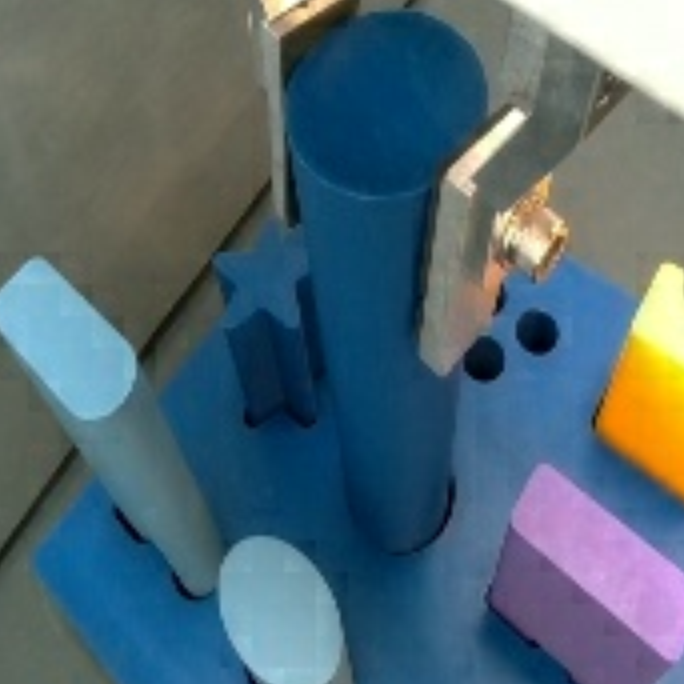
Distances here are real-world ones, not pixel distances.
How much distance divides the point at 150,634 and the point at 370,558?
87mm

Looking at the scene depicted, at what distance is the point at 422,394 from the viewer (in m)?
0.17

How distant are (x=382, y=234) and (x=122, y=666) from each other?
17.4 centimetres

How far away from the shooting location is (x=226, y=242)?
386 mm

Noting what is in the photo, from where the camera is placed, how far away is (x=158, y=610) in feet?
0.78

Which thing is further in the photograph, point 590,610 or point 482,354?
point 482,354

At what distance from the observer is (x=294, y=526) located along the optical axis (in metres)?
0.25

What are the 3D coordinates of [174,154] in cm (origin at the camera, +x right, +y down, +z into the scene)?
(-9.6, -8.1, 36.3)

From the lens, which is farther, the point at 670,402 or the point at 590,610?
the point at 670,402

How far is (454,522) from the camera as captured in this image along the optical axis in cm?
24.2

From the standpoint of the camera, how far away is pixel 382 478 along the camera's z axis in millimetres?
200

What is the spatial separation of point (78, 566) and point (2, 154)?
0.16 m

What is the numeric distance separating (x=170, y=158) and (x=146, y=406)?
217mm

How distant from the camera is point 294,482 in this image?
25.7 cm

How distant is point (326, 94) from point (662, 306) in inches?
5.61

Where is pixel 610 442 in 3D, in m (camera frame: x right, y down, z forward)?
(0.108, 0.030, 0.250)

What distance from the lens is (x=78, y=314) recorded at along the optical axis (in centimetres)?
17.3

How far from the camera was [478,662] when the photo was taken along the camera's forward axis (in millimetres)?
218

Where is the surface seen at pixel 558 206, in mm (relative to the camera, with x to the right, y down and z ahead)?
(128, -60, 376)

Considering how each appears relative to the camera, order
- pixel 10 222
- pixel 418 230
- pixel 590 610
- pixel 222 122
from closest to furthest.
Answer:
pixel 418 230, pixel 590 610, pixel 10 222, pixel 222 122

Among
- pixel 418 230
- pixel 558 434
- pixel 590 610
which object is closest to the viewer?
pixel 418 230

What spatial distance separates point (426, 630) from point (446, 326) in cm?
12.3

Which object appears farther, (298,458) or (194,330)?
(194,330)
